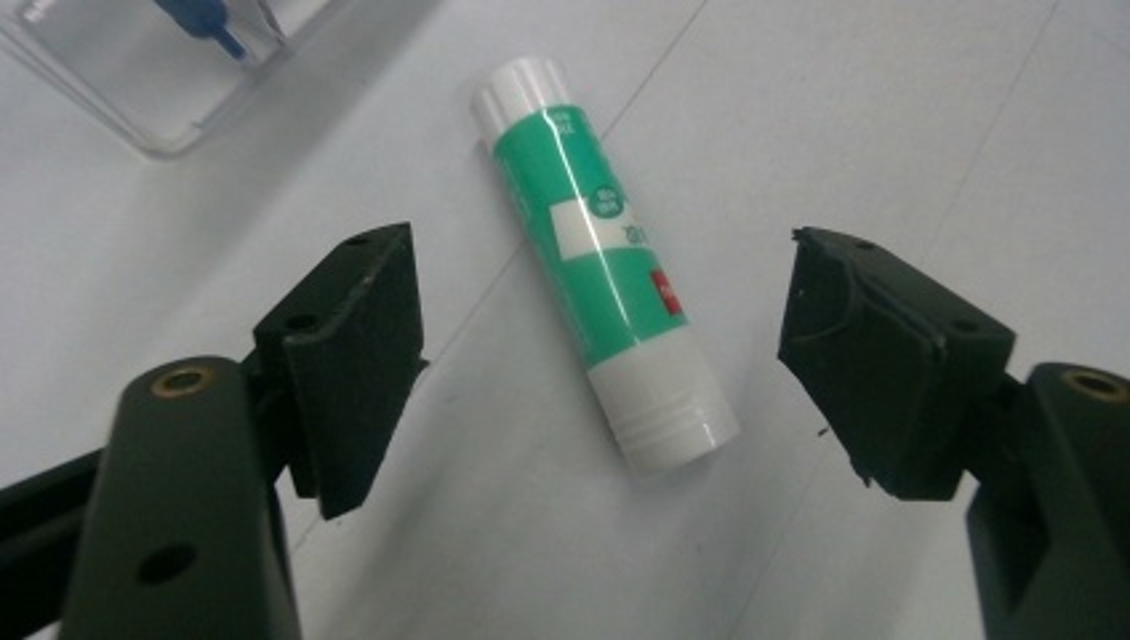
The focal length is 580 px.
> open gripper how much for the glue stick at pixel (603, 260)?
2.3 centimeters
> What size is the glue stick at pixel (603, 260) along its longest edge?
9.6 centimeters
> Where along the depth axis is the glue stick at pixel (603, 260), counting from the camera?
12.4 centimeters
